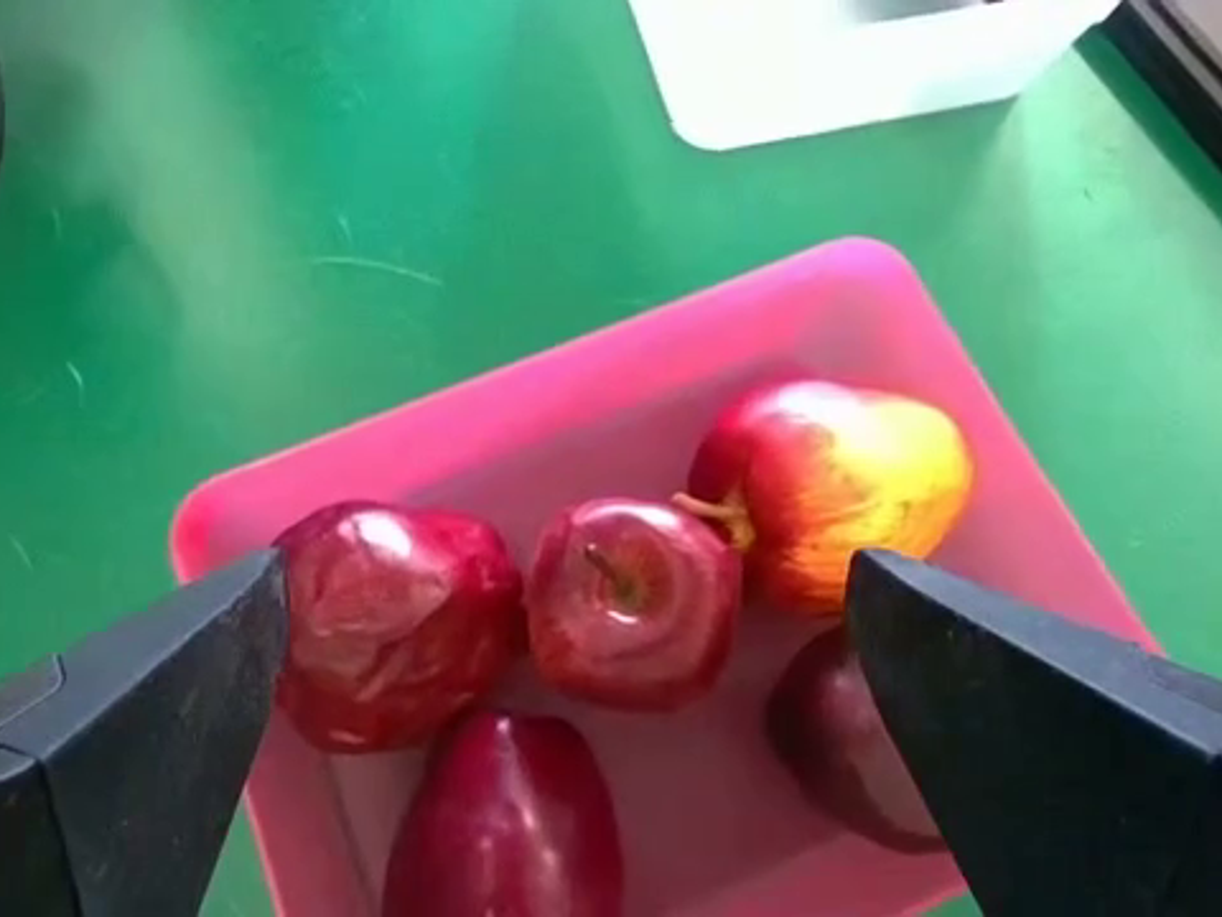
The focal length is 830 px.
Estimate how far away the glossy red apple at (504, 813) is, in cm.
24.3
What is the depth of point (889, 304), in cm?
27.8
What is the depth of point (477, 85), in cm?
38.5
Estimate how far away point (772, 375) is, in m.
0.32
